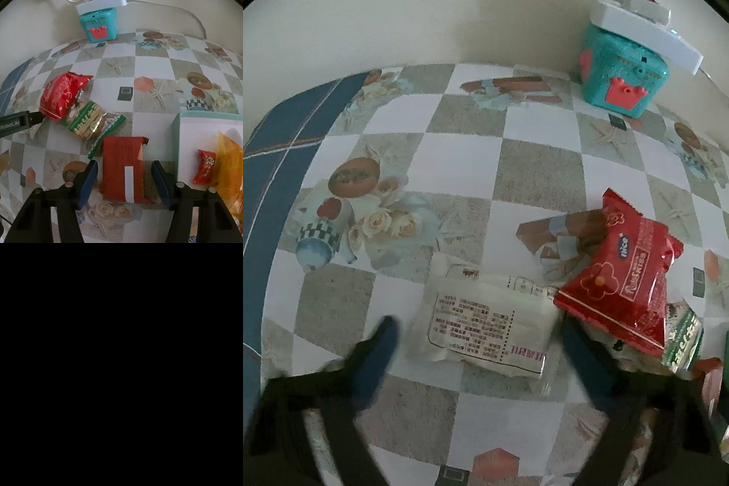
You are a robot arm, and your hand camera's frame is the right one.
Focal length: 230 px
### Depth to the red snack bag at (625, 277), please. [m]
0.098 meters

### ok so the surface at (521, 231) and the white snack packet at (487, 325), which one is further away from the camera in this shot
the surface at (521, 231)

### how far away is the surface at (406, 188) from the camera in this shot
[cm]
15.5 centimeters

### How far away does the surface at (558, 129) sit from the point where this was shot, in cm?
17.6 centimeters

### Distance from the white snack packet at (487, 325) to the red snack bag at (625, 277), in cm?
7.3 centimeters

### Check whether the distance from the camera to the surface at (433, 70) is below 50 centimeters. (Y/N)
Y

